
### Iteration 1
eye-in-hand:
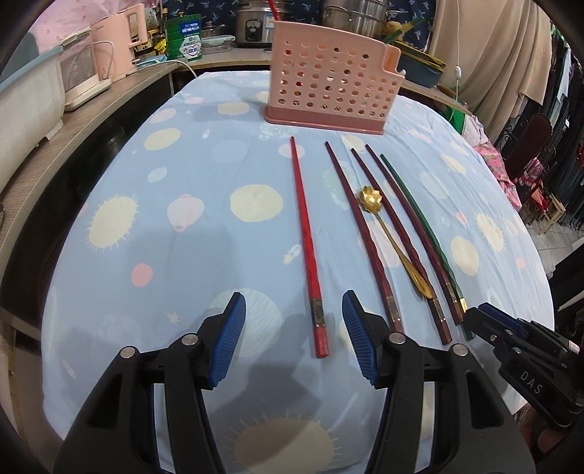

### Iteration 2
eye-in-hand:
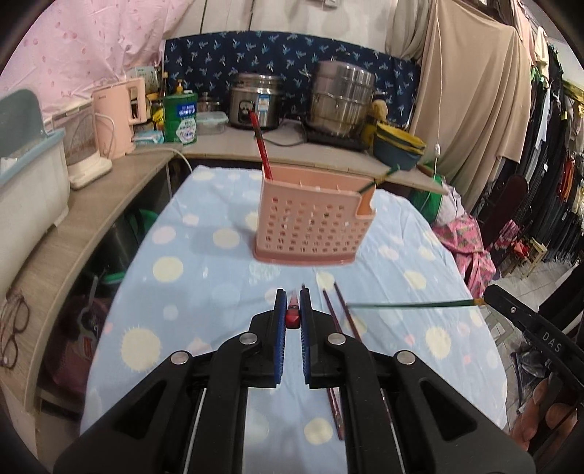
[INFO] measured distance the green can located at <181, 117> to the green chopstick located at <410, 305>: 0.815 meters
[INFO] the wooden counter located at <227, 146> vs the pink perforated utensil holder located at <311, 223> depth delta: 0.391 meters
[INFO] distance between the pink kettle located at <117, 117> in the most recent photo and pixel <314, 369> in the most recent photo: 0.759 meters
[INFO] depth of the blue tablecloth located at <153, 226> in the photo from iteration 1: 0.167 meters
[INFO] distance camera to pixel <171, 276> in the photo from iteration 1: 0.146 meters
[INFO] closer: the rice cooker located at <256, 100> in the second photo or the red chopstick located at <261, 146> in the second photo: The red chopstick
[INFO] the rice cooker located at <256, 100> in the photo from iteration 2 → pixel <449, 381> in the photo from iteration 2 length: 1.057 meters
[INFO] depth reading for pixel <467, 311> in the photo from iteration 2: 0.345 meters
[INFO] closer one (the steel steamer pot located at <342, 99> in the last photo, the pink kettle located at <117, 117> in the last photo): The pink kettle
